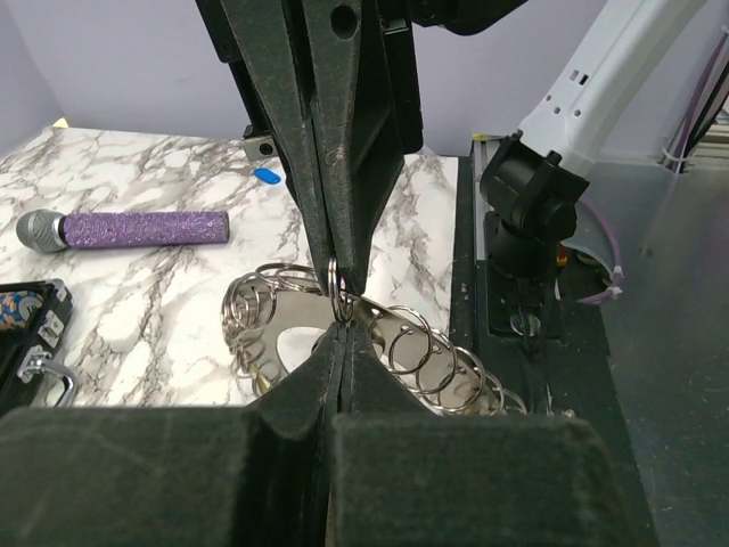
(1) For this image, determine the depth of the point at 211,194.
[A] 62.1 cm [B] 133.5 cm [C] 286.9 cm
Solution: A
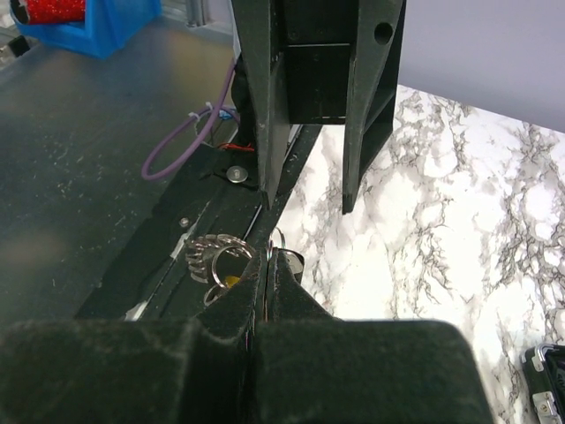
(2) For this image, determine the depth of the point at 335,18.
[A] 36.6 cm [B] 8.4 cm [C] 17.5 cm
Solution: C
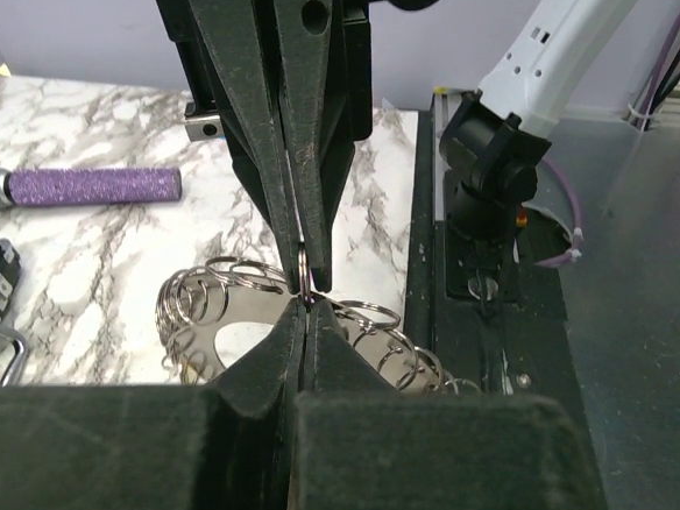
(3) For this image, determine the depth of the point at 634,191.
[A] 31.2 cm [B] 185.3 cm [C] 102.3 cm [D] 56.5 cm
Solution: D
